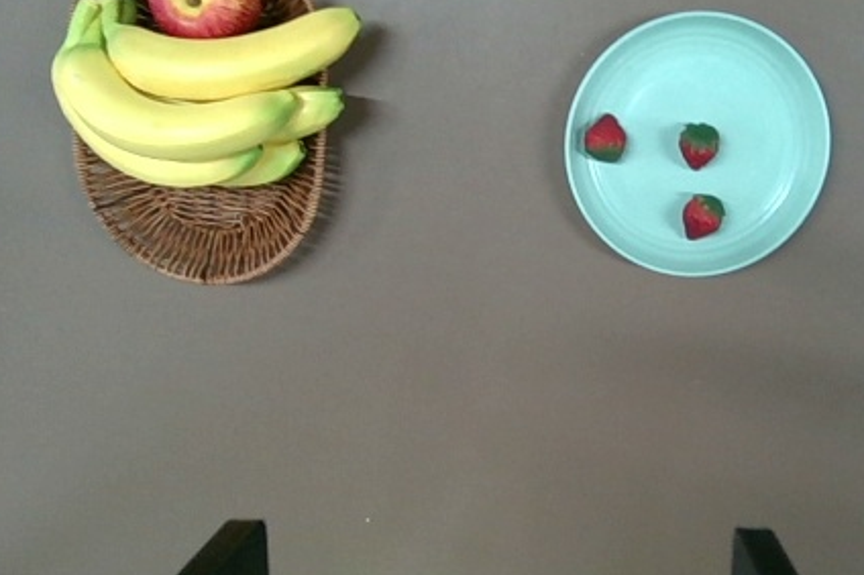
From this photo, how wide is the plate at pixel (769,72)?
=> 200 millimeters
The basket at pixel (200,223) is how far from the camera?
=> 658 millimeters
